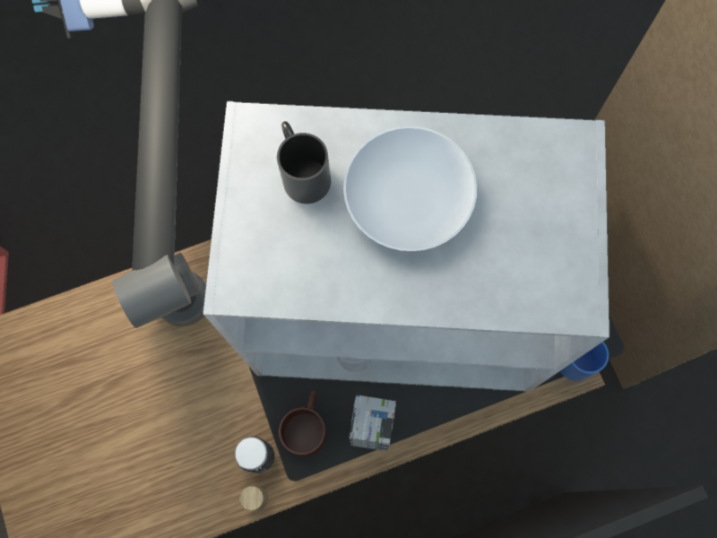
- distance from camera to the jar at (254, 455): 1.47 m.
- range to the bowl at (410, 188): 1.13 m.
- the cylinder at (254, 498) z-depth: 1.47 m.
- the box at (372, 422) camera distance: 1.39 m.
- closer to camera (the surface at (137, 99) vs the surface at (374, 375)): The surface at (374, 375).
